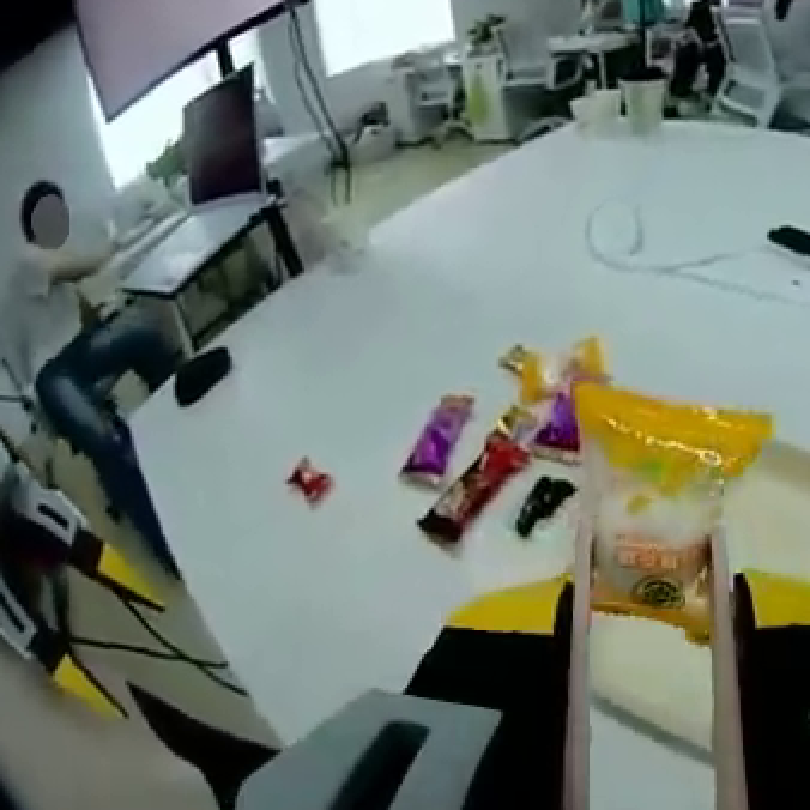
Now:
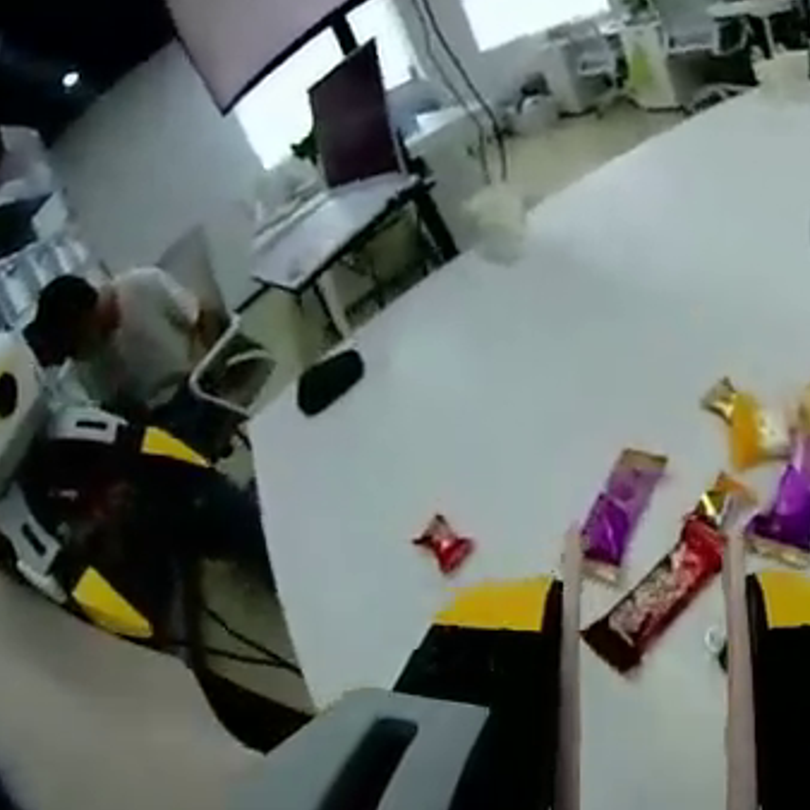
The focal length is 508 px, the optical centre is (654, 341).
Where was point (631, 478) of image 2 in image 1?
moved
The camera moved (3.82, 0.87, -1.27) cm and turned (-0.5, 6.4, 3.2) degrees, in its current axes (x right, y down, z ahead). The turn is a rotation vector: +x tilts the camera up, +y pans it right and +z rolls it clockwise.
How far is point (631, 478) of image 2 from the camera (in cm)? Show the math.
Match in image 1: it moved, so can't triangulate
Estimated depth ≈ 34.6 cm
